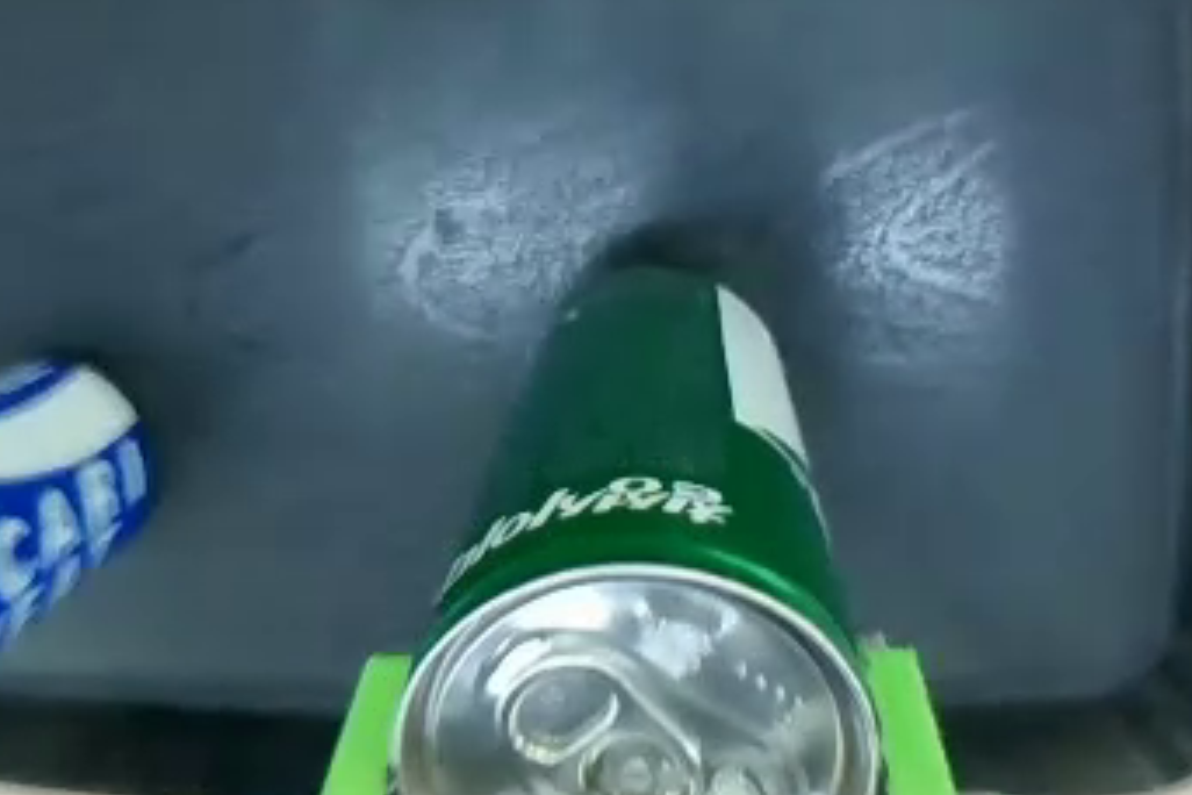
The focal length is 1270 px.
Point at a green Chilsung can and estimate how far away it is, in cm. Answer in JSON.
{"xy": [639, 761], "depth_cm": 11.5}
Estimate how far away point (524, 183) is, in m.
0.29
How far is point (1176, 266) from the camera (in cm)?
29.2
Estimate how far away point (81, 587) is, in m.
0.31
